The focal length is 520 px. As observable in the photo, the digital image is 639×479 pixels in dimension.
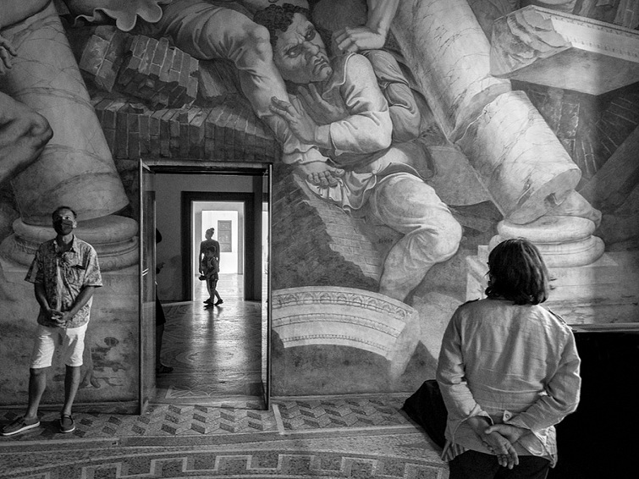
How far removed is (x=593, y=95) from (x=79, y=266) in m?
5.03

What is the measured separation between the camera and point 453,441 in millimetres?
1944

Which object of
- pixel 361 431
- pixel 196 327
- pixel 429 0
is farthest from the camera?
pixel 196 327

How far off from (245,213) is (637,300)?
6771mm

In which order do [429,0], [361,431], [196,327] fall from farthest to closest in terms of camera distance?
[196,327] > [429,0] > [361,431]

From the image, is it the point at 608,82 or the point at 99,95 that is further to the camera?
the point at 608,82

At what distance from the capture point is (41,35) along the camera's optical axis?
14.0ft

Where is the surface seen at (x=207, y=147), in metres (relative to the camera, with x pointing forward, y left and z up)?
(4.49, 0.98, 0.80)

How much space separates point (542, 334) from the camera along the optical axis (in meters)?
1.82

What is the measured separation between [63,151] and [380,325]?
3213 mm

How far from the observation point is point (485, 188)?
4.99m

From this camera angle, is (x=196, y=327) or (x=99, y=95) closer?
(x=99, y=95)

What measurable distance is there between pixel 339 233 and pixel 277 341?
3.80ft

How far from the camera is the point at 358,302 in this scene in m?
4.85

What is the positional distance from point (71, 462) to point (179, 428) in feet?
2.77

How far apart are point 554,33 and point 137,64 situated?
394 centimetres

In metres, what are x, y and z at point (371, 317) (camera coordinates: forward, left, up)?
(4.87, -0.48, -0.74)

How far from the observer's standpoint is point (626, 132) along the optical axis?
533 cm

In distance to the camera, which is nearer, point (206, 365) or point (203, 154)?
point (203, 154)

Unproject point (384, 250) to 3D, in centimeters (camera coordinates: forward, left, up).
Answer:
(487, -61, -10)

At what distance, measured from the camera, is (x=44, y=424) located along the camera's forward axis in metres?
4.04

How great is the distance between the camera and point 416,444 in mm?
3859

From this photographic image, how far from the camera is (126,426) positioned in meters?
4.05
